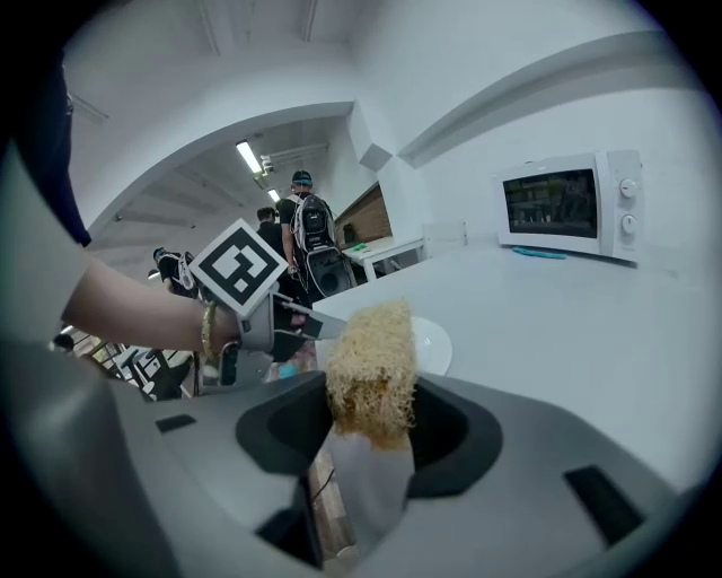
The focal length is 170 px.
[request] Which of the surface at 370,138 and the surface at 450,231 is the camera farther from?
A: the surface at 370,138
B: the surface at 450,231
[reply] A
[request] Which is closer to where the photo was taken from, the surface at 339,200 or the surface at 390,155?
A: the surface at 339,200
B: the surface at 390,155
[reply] B
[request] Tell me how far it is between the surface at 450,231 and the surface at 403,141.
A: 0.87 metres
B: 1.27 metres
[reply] A
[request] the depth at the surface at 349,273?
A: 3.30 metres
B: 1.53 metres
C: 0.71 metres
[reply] B
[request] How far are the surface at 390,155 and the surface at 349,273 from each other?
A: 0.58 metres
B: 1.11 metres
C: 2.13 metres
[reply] B
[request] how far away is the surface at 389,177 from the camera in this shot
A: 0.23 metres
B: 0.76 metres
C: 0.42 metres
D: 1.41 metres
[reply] D
